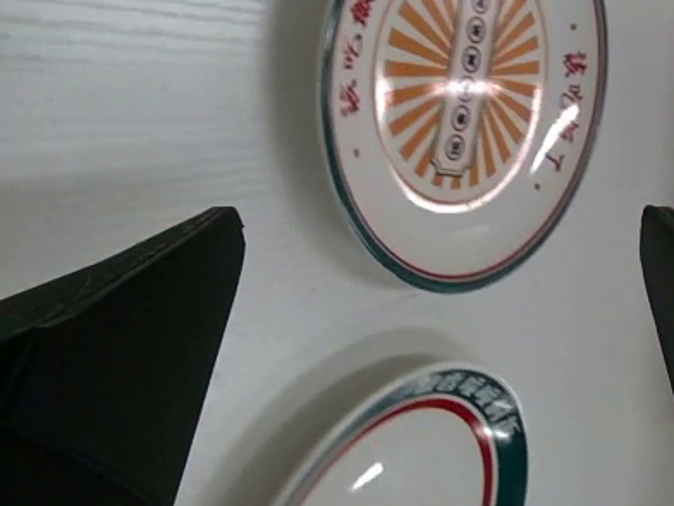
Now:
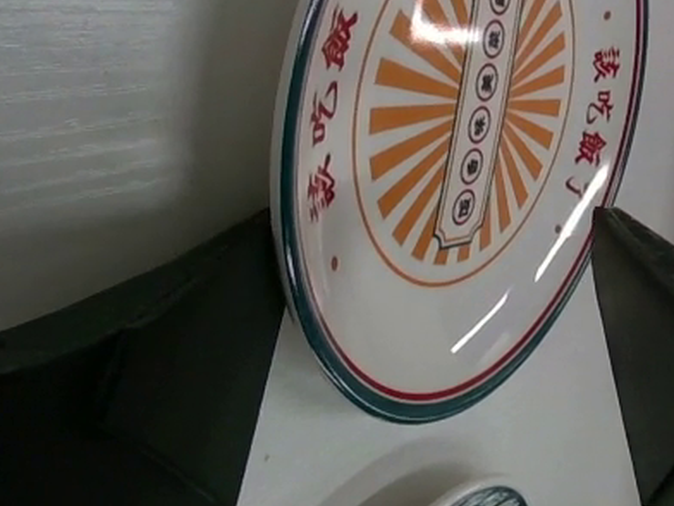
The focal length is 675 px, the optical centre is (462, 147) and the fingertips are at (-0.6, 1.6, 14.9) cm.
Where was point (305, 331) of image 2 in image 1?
[334, 181]
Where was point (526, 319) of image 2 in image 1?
[510, 246]
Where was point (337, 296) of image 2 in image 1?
[358, 176]
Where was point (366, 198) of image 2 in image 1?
[380, 118]
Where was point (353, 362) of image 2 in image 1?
[370, 226]
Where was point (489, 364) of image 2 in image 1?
[477, 268]
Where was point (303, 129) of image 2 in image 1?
[338, 55]
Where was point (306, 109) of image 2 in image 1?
[340, 44]
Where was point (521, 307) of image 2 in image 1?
[505, 236]
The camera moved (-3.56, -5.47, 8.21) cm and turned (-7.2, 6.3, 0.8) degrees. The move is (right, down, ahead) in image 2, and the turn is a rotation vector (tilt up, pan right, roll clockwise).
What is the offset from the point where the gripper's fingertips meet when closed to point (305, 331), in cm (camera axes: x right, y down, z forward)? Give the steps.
In image 1: (334, 181)
Lens distortion: small
With the camera's turn undone = (334, 181) rotated by (7.2, -6.3, -0.8) degrees = (255, 98)
Parallax in y = 98 - 331 = -233 px
Pixels from centre = 98 - 147 = -49 px
Depth = (focal length * move down - pixels from centre * move ahead) / parallax = (675 * (-5.47) - (-49) * 8.21) / (-233) = (-3692.25 - (-402.29)) / (-233) = -3289.96 / (-233) = 14.1 cm
Right of the camera = (x - centre x) * depth / focal length = (305 - 462) * 14.1 / 675 = -3.3 cm
Down from the camera = (y - centre y) * depth / focal length = (331 - 147) * 14.1 / 675 = 3.8 cm
Offset = (right, down, depth) - fingertips = (-3.3, 3.8, 14.1) - (-0.6, 1.6, 14.9) = (-2.7, 2.2, -0.8) cm
Is that point where the fingertips would close? maybe
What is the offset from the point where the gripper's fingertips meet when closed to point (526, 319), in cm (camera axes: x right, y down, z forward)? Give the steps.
In image 1: (510, 246)
Lens distortion: small
With the camera's turn undone = (510, 246) rotated by (7.2, -6.3, -0.8) degrees = (436, 160)
Parallax in y = 160 - 319 = -159 px
Pixels from centre = 160 - 147 = 13 px
Depth = (focal length * move down - pixels from centre * move ahead) / parallax = (675 * (-5.47) - 13 * 8.21) / (-159) = (-3692.25 - 106.73) / (-159) = -3798.98 / (-159) = 23.9 cm
Right of the camera = (x - centre x) * depth / focal length = (526 - 462) * 23.9 / 675 = 2.3 cm
Down from the camera = (y - centre y) * depth / focal length = (319 - 147) * 23.9 / 675 = 6.1 cm
Offset = (right, down, depth) - fingertips = (2.3, 6.1, 23.9) - (-0.6, 1.6, 14.9) = (2.9, 4.5, 9.0) cm
Is that point where the fingertips would close? no
